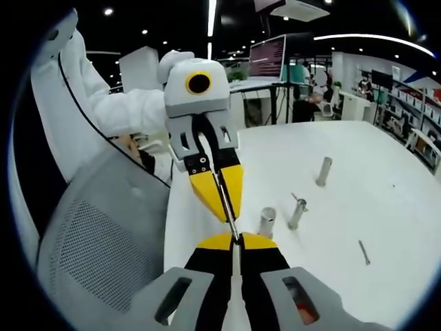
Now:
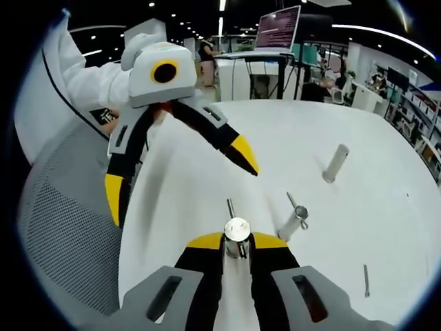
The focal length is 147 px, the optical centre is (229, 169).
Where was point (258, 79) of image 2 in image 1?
[251, 102]
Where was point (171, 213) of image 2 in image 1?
[206, 222]
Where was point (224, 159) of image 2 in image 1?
hidden
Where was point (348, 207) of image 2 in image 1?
[338, 202]
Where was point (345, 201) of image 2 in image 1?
[335, 197]
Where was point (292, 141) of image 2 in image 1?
[289, 160]
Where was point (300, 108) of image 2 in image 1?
[293, 130]
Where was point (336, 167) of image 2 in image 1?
[325, 174]
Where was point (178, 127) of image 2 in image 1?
hidden
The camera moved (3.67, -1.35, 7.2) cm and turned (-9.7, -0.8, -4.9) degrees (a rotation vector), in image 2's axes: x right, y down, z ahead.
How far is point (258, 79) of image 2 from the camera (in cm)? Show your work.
Match in image 1: (251, 102)
Lens distortion: too large to triangulate
Depth ≈ 196.2 cm
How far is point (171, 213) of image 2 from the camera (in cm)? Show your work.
Match in image 1: (206, 222)
Lens distortion: too large to triangulate
Depth ≈ 18.0 cm
